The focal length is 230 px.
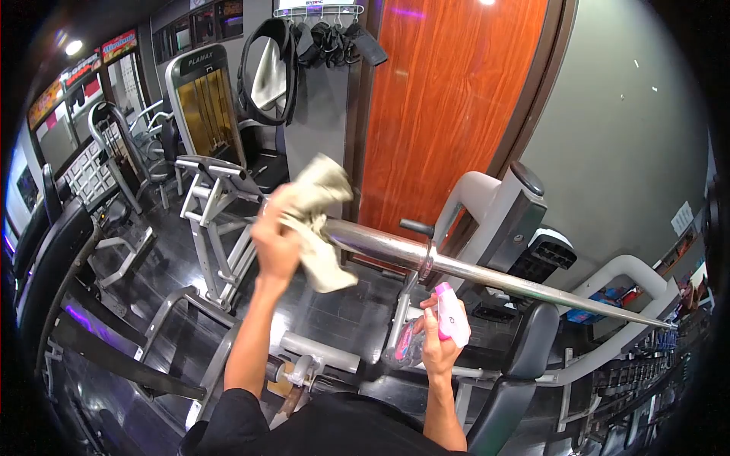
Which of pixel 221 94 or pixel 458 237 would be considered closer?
pixel 458 237

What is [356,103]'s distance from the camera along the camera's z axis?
0.811 metres

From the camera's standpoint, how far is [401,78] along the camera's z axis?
705 mm

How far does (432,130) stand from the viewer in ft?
2.700

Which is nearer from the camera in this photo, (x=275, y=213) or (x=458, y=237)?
(x=275, y=213)

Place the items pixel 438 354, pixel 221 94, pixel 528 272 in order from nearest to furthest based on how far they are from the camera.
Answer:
pixel 438 354 < pixel 528 272 < pixel 221 94

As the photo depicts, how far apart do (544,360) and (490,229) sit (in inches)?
33.76

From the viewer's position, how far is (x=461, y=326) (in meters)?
0.258

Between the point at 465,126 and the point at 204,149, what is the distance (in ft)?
6.352

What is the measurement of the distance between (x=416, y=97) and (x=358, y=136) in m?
0.319

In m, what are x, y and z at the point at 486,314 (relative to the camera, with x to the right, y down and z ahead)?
(0.711, 0.471, 1.177)

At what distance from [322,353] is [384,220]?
0.857 metres

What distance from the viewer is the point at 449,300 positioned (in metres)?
0.275

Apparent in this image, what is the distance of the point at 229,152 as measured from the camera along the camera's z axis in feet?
6.092

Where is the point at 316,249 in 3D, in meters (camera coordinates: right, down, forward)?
(-0.073, 0.025, 0.354)

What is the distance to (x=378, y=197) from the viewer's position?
47.30 inches

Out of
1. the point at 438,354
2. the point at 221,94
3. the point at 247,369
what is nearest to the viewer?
the point at 438,354

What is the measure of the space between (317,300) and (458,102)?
1.426 meters

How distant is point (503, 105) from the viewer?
0.637m

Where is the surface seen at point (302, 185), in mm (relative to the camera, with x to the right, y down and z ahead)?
(-82, -64, 298)

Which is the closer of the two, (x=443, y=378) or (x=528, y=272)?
(x=443, y=378)

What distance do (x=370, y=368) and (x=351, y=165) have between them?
117.7 centimetres

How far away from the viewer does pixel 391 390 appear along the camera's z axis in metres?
1.206
